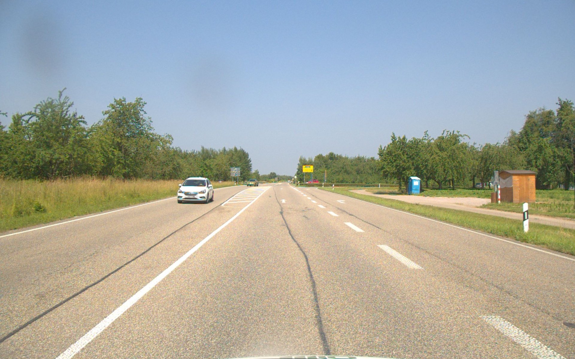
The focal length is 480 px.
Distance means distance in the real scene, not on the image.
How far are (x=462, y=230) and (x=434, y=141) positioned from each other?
54400mm

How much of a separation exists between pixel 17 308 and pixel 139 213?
15.1 metres

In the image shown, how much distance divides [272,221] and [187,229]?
394cm

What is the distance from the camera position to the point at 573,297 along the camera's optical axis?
6.40m

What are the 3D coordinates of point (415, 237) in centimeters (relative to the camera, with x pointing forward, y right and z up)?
(1270, 325, -153)

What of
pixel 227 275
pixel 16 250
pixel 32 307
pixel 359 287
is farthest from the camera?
pixel 16 250

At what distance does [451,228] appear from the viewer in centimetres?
1527

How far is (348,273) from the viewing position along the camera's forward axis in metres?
7.85

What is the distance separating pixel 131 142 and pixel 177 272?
5155cm

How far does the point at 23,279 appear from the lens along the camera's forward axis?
7223 millimetres

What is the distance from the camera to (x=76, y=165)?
39.2m

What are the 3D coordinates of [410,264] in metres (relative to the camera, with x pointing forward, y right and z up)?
(8.72, 2.14, -1.51)

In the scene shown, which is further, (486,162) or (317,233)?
(486,162)

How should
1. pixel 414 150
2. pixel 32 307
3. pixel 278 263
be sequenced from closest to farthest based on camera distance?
pixel 32 307 < pixel 278 263 < pixel 414 150

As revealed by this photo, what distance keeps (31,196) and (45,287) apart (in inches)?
645

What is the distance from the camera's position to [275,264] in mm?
8578

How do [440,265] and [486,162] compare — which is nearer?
[440,265]

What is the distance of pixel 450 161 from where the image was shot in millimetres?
64534

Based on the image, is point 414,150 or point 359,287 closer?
point 359,287

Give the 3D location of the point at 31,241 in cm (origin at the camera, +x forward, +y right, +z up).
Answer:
(1132, -610, -145)

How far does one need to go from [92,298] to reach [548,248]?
992 centimetres

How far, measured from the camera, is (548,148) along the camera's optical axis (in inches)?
2834

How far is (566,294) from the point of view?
258 inches
